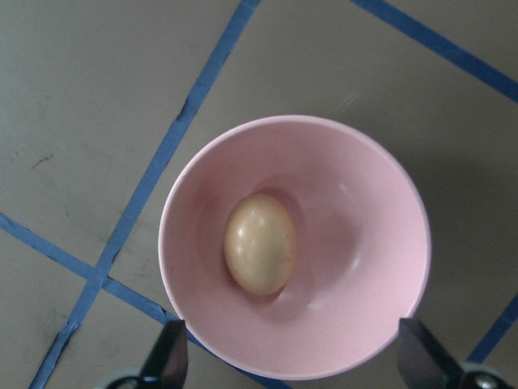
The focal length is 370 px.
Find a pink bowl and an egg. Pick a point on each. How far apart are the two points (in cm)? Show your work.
Pink bowl: pixel (353, 203), depth ≈ 22.1 cm
Egg: pixel (260, 245), depth ≈ 20.8 cm
Offset across the image ≈ 5.9 cm
Depth offset = 22.1 − 20.8 = 1.3 cm
Total distance = √(offset across the image² + depth offset²) = √(5.9² + 1.3²) = 6.0 cm
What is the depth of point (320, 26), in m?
0.222
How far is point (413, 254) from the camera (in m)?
0.187
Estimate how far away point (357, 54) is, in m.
0.222
